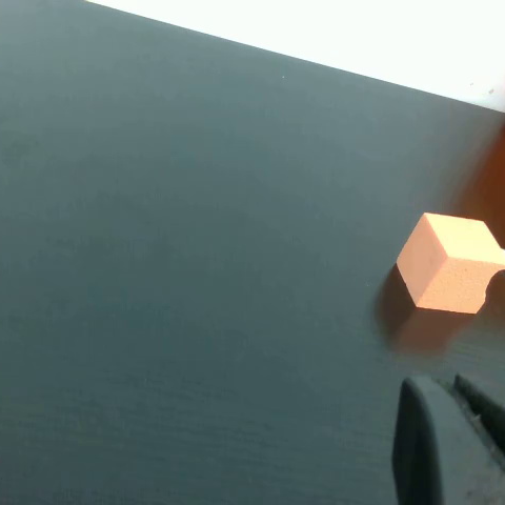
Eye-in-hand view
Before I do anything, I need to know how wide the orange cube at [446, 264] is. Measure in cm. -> About 5.5 cm.
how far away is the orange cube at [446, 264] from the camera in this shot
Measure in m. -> About 0.329 m.
